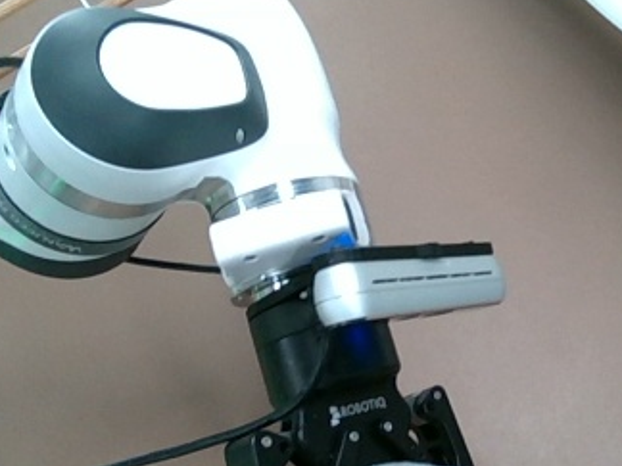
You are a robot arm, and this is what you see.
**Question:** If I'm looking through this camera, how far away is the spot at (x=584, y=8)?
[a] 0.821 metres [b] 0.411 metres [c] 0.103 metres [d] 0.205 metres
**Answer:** a

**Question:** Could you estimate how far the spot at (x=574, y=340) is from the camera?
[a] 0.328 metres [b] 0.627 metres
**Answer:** b

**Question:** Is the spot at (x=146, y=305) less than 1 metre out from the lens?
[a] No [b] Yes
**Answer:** b

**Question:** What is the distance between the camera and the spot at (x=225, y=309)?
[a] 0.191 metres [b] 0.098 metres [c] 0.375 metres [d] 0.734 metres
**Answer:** d

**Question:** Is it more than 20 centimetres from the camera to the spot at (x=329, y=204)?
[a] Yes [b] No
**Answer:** a

